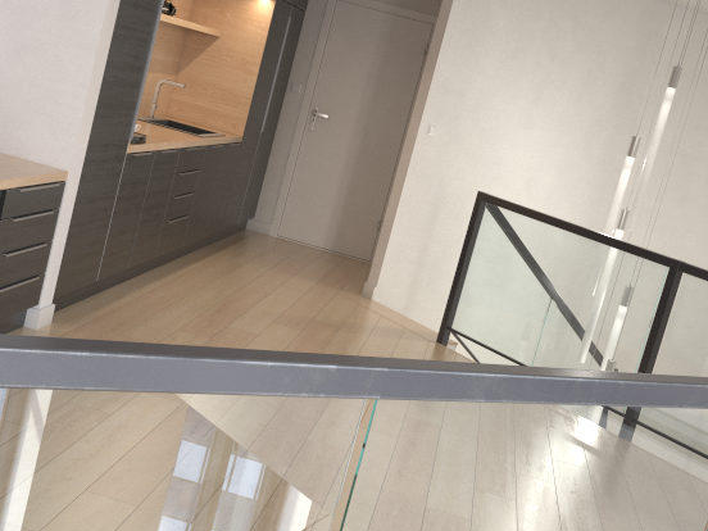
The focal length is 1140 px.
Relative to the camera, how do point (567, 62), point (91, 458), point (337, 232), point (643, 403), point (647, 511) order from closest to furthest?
point (91, 458) → point (643, 403) → point (647, 511) → point (567, 62) → point (337, 232)

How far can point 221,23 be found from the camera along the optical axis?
836 cm

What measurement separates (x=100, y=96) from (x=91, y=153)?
277 mm

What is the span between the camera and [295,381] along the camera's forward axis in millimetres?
1562

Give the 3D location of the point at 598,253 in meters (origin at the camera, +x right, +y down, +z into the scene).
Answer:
(1.37, -0.07, 6.37)

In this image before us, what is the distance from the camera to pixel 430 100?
311 inches

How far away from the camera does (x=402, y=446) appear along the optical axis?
175 centimetres

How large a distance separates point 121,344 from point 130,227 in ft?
16.4

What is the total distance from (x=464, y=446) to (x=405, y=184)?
20.3ft

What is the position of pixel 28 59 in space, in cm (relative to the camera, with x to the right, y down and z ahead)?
(-146, -92, 512)

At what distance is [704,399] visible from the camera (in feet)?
7.16

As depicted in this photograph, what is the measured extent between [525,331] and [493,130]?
2117 millimetres

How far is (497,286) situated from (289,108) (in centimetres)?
335

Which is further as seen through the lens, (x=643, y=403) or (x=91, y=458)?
(x=643, y=403)

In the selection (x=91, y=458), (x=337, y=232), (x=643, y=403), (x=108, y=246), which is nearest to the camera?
(x=91, y=458)

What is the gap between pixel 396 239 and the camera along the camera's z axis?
8.08m

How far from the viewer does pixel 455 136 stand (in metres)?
8.13

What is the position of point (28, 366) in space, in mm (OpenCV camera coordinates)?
(-374, 116, 1319)

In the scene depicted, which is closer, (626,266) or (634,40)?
(626,266)

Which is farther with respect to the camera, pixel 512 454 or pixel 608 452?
pixel 608 452

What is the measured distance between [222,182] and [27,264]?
331 centimetres

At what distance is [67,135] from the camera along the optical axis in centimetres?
515

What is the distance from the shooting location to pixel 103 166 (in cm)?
560
